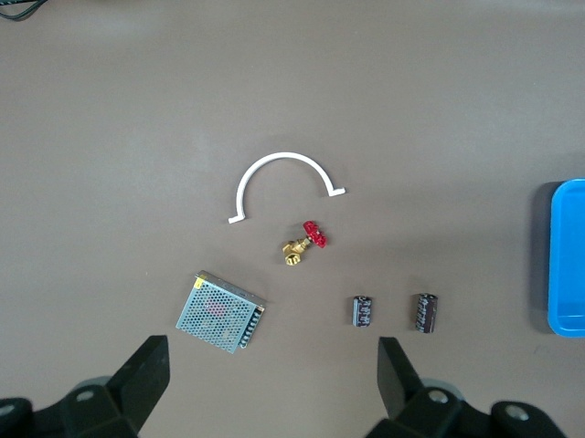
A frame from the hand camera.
**What distance is the capacitors seen at [363, 310] from the camera at?
1: 126 cm
2: 60 cm**
2

**What is the true 3D distance from the capacitors seen at [363, 310] to the surface at [120, 98]?
1: 55 cm
2: 34 cm
3: 13 cm
4: 20 cm**
1

**Compute the norm of the vector from the surface at [210, 161] to the surface at [309, 271].
1: 15 cm
2: 9 cm
3: 25 cm**
3

**Next, the distance between the surface at [535, 214] and the surface at [485, 44].
1: 29 cm
2: 14 cm**
1

**Say the depth of the surface at [171, 321].
1: 64 cm
2: 38 cm**
1

**Quick one: depth of the surface at [210, 161]?
1: 61 cm
2: 19 cm
3: 109 cm
4: 34 cm**
1

**Estimate the camera's range to the surface at [485, 44].
1: 122 cm
2: 57 cm**
2

